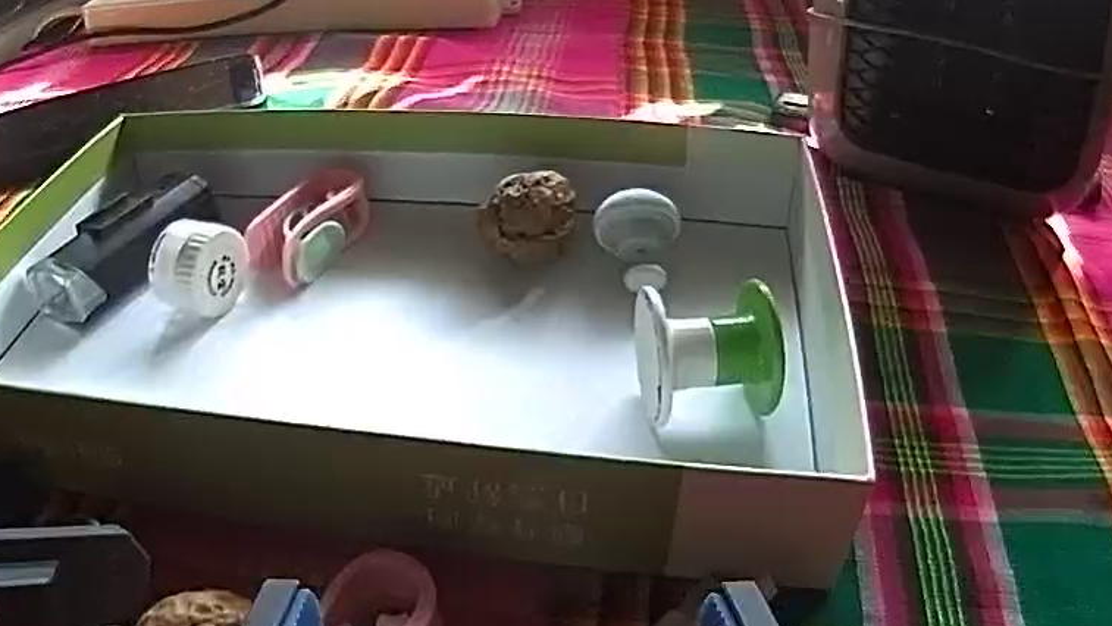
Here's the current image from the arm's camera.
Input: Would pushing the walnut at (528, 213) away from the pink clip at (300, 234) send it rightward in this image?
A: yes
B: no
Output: A
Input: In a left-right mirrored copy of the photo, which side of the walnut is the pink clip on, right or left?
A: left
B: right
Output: B
